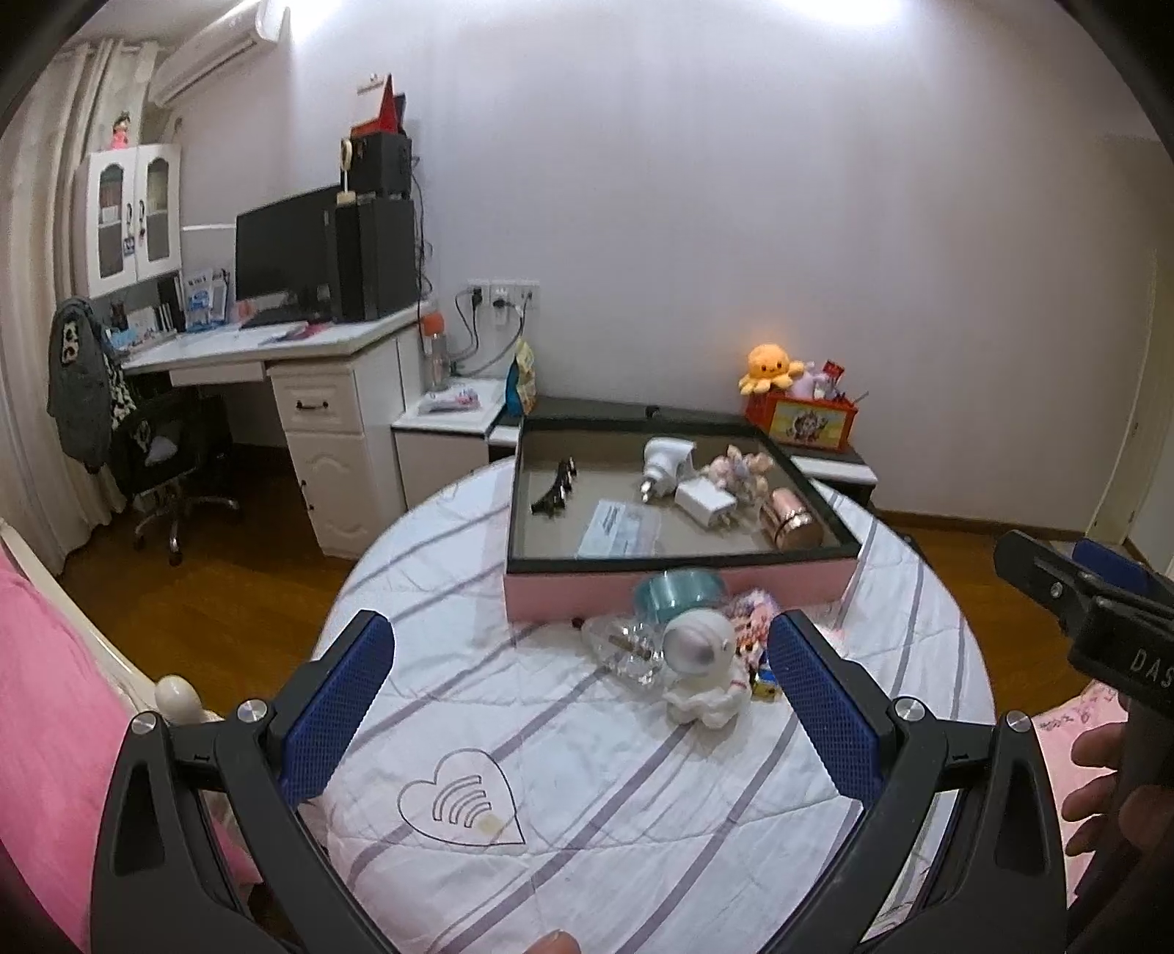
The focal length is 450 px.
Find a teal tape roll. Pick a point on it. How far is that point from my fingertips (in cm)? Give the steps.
Where the fingertips would meet: pixel (575, 600), depth ≈ 13.1 cm
Teal tape roll: pixel (678, 591), depth ≈ 28.8 cm
Forward = object depth − fingertip depth = 28.8 − 13.1 = 15.7 cm
Right of the fingertips ≈ 6.8 cm
Down from the fingertips ≈ 3.7 cm
Total distance = √(forward² + right² + down²) = √(15.7² + 6.8² + 3.7²) = 17.5 cm
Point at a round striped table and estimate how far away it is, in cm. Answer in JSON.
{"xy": [587, 770], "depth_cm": 21.8}
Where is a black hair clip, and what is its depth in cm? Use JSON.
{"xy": [559, 483], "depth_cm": 45.3}
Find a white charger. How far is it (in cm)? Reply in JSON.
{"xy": [706, 503], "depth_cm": 41.4}
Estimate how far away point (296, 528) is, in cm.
146.7
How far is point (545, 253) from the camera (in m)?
1.317
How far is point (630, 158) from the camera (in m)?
1.126
